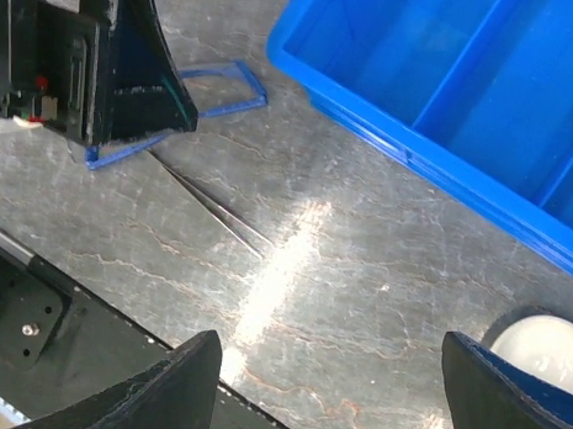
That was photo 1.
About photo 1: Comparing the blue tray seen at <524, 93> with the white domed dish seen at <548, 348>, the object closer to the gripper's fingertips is the white domed dish.
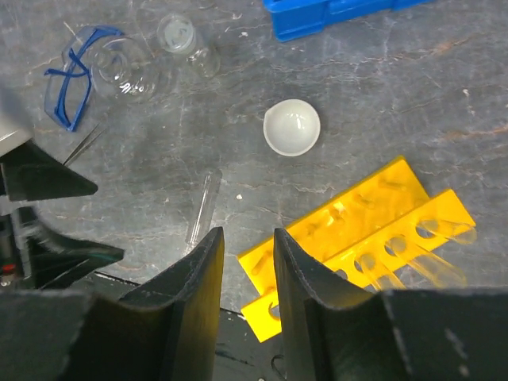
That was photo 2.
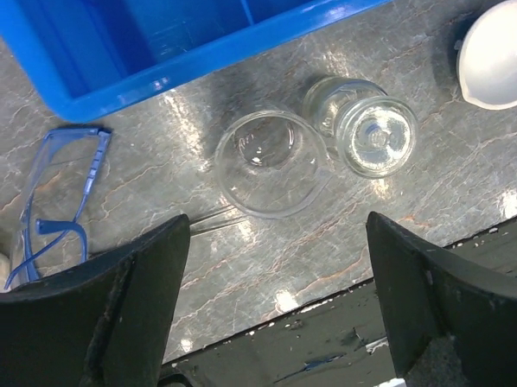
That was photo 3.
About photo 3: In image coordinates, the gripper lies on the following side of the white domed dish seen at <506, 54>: left.
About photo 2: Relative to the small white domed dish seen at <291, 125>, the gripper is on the left.
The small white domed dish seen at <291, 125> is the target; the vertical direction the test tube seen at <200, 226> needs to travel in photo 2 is up.
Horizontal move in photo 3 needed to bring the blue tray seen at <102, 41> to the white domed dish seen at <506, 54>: right.
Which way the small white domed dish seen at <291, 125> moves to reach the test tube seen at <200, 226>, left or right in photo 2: left.
